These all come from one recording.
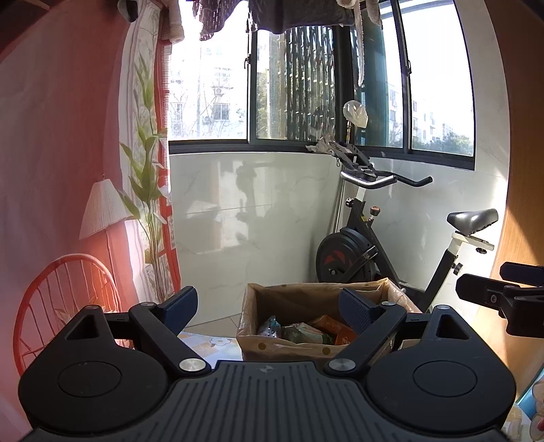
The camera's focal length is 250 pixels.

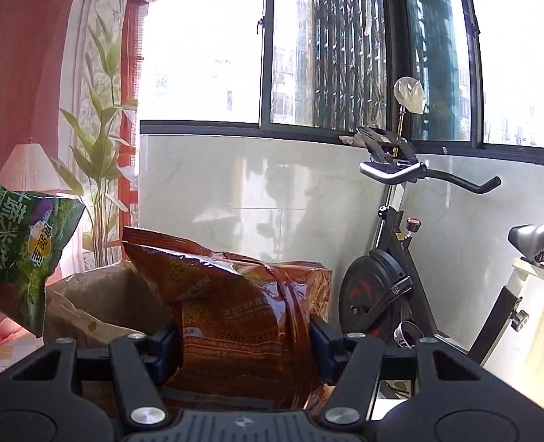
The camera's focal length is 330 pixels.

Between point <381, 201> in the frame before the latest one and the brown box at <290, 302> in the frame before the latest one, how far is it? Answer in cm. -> About 121.5 centimetres
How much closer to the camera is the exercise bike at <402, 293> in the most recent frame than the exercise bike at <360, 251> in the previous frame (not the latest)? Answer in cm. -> 21.7 centimetres
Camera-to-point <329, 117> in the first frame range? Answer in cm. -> About 173.7 centimetres
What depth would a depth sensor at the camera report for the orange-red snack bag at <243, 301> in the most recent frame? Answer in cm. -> About 12.2 centimetres
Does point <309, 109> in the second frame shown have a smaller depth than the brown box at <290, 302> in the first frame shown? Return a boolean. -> False
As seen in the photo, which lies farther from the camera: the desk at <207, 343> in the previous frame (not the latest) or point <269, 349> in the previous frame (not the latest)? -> The desk at <207, 343> in the previous frame (not the latest)
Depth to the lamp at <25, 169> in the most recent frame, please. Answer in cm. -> About 61.5 centimetres
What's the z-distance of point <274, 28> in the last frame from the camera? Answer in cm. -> About 144.9 centimetres
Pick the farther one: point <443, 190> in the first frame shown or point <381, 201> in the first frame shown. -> Point <381, 201> in the first frame shown
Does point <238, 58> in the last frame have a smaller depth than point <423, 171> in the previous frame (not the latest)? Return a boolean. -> False
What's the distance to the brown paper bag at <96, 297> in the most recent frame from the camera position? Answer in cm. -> About 41.0 centimetres
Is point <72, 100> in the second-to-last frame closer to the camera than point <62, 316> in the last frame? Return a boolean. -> False
